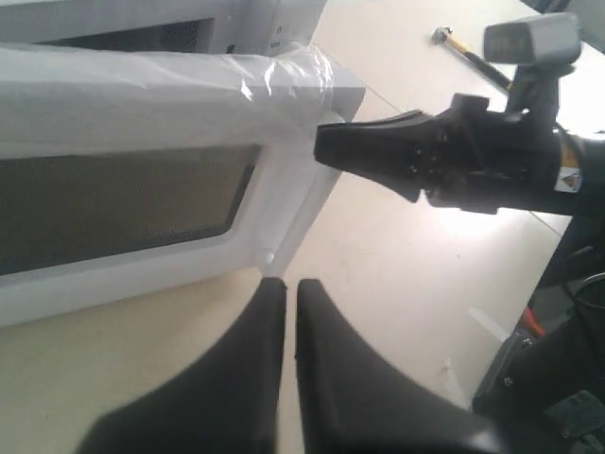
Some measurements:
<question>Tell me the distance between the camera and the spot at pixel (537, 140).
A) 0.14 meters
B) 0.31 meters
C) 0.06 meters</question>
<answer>B</answer>
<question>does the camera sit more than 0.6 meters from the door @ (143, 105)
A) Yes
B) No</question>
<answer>B</answer>
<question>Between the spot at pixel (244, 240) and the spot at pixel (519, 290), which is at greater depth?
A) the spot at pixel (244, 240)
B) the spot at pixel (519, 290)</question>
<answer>B</answer>
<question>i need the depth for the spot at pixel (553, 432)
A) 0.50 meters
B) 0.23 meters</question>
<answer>A</answer>
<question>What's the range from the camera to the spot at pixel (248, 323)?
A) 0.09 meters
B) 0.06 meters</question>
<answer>A</answer>
